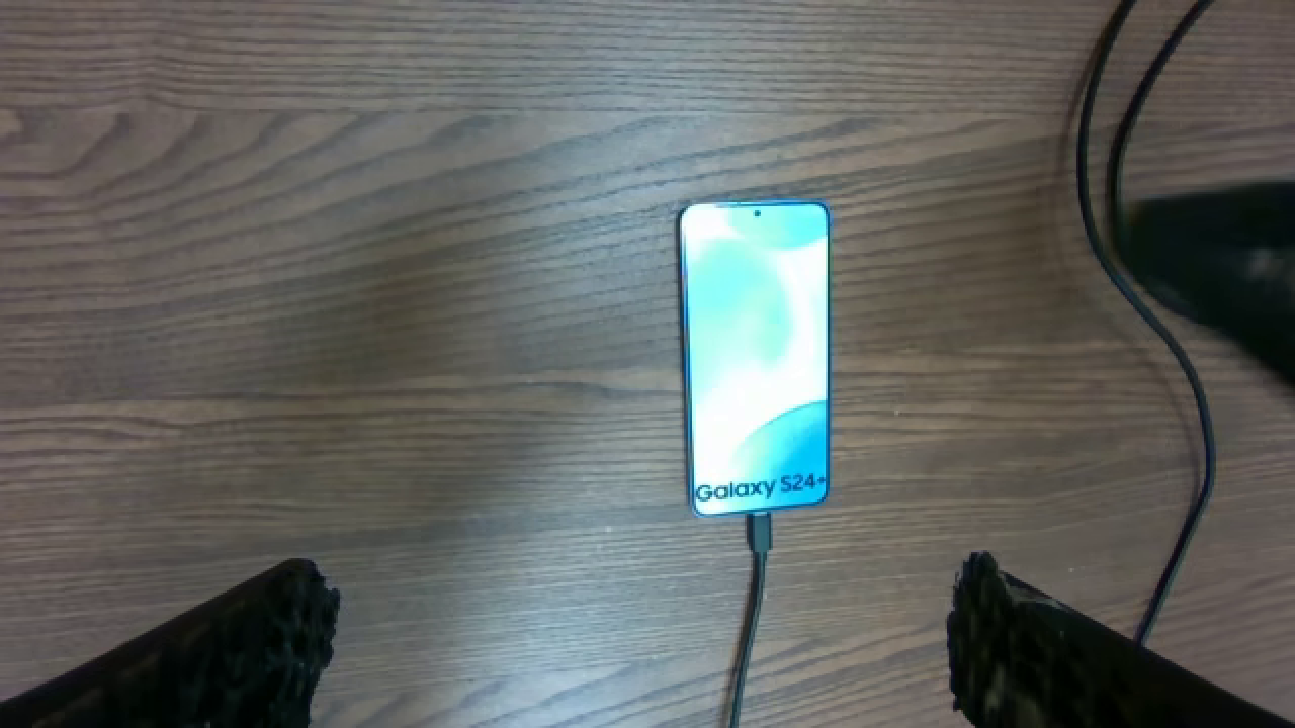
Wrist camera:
The phone measures 2.9 inches across.
